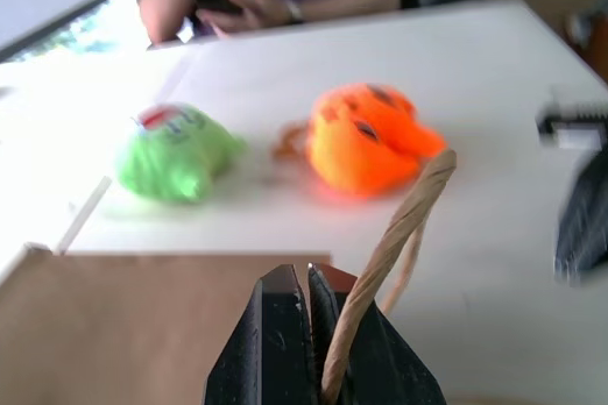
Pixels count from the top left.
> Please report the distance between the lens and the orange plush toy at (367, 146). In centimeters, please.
28.2
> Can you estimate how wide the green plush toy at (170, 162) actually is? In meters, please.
0.063
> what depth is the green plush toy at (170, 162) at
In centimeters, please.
30.6
